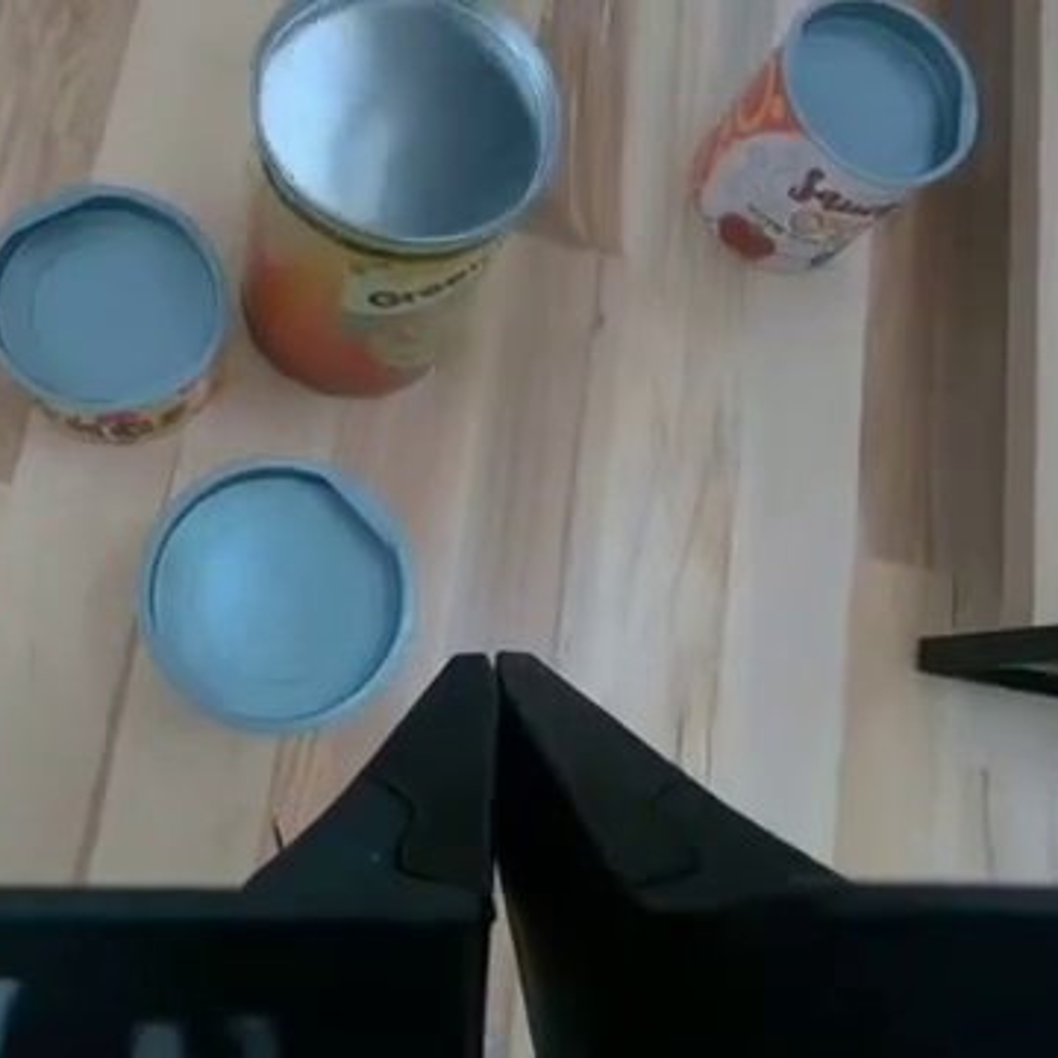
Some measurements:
Operator: In photo terms, if a rope tied to the pale-blue lid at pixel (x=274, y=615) is pulled rightwards, does the pale-blue lid move away from the centre or toward the centre?
Robot: toward the centre
Operator: When adding a border on one side to centre the pale-blue lid, which side gets the border, left or right?
Robot: left
